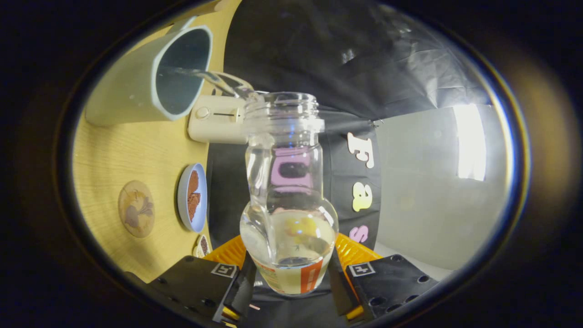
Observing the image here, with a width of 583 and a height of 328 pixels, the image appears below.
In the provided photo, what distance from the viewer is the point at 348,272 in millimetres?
65

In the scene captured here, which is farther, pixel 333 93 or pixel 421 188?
pixel 421 188

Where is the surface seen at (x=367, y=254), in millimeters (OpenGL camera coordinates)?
(53, -71, -82)

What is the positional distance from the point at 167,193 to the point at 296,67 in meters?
0.901

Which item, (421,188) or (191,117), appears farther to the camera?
(421,188)

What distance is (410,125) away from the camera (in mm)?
1227

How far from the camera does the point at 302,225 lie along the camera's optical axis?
7.8cm

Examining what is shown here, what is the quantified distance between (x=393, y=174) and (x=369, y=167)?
0.501m

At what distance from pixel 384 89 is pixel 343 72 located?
376 mm

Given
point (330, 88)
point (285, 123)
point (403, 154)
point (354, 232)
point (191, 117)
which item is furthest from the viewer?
point (403, 154)

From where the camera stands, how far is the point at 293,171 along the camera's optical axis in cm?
7.6

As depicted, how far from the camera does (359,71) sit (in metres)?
0.669

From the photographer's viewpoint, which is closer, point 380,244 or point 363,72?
point 363,72

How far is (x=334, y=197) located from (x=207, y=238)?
83.7 cm

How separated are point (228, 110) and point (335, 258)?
40.1 cm

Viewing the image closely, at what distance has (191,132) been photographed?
0.991ft

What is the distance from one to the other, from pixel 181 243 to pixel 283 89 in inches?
42.53

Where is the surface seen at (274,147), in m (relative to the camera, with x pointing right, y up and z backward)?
(-0.010, 0.012, -0.072)

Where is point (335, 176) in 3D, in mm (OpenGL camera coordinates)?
(297, -60, -1050)

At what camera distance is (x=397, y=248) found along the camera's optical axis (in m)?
1.270

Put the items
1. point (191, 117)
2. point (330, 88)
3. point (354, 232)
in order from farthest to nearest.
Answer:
1. point (354, 232)
2. point (330, 88)
3. point (191, 117)

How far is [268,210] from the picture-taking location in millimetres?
81

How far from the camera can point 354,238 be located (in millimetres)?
1026
